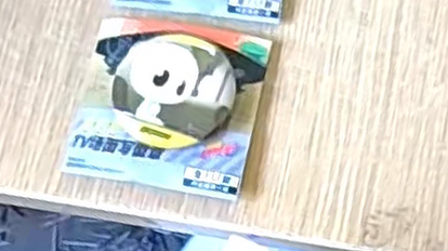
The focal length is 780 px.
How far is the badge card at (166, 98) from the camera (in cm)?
36.8
